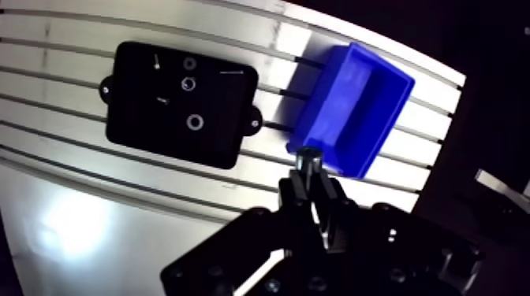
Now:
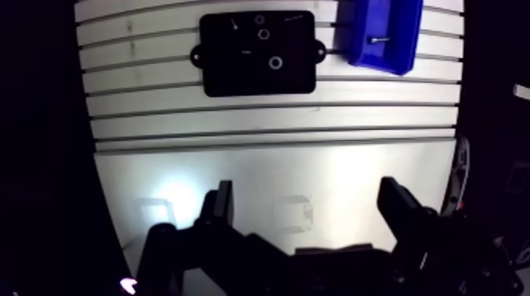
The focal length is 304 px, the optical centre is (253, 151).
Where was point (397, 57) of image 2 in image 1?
[351, 155]
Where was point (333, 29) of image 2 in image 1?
[280, 98]
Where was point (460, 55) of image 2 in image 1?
[432, 162]
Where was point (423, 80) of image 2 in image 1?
[375, 182]
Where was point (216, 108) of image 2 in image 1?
[117, 154]
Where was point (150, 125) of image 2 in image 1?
[48, 149]
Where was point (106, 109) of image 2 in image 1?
[8, 116]
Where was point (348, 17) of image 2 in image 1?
[304, 88]
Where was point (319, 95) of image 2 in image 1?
[240, 172]
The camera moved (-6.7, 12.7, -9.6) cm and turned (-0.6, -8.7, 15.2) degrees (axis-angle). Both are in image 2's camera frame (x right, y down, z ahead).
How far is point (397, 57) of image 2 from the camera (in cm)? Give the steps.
Same point in image 1: (351, 155)
Lens distortion: too large to triangulate
Depth by eye ≈ 49.0 cm
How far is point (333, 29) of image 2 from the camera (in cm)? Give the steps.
Same point in image 1: (280, 98)
Lens distortion: too large to triangulate
Depth by eye ≈ 50.4 cm
